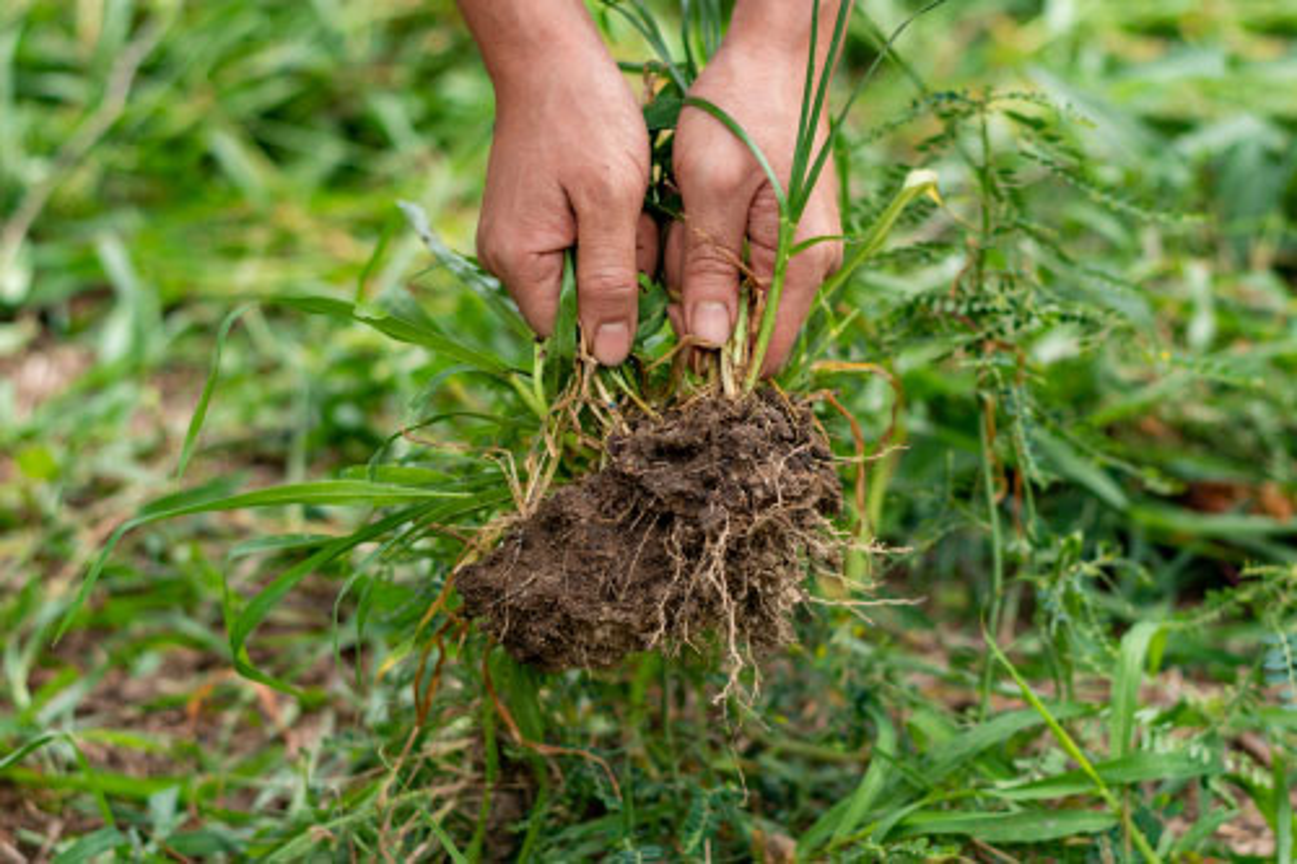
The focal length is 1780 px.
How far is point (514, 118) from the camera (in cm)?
74.3
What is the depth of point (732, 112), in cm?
75.0
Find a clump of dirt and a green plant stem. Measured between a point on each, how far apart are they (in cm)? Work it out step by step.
Clump of dirt: at (667, 540), depth ≈ 73.7 cm
Green plant stem: at (994, 546), depth ≈ 84.6 cm
Gap in the image plane ≈ 15.7 cm
Depth gap = 84.6 - 73.7 = 10.9 cm
Total distance = √(gap in the image plane² + depth gap²) = √(15.7² + 10.9²) = 19.1 cm
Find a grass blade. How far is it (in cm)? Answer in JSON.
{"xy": [1010, 826], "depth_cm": 79.0}
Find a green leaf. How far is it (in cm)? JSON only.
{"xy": [247, 502], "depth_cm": 72.1}
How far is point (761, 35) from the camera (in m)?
0.76
